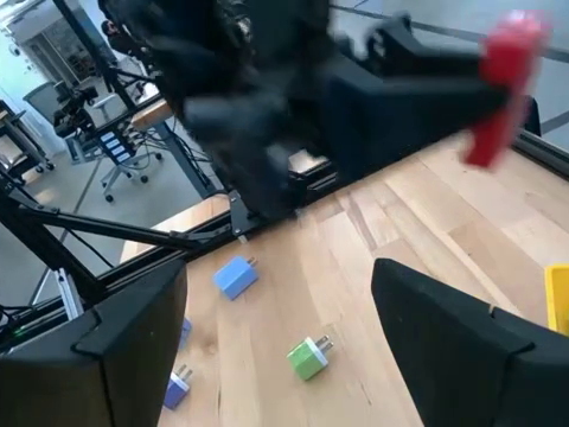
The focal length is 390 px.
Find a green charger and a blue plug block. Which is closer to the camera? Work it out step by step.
Green charger: at (306, 357), depth ≈ 40.9 cm
Blue plug block: at (235, 276), depth ≈ 56.7 cm
Compare the depths: 40.9 < 56.7
Answer: green charger
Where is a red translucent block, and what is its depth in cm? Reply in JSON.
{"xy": [515, 43], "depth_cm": 14.8}
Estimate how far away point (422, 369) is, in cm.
8.3
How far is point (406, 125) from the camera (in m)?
0.181
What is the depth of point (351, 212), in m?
0.592
